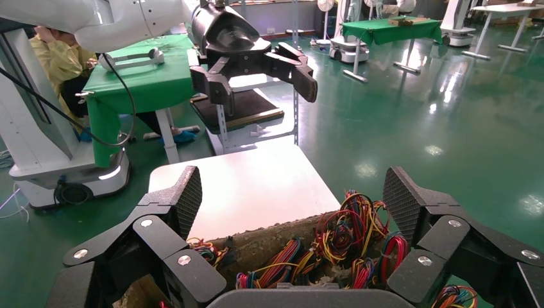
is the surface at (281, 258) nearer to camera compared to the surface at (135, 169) yes
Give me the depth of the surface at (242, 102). 2.04 m
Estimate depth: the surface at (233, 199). 0.86 m
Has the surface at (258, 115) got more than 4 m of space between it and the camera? no
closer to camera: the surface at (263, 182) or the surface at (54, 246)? the surface at (263, 182)
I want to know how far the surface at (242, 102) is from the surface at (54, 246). 1.39 m
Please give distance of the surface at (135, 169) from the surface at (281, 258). 1.85 m
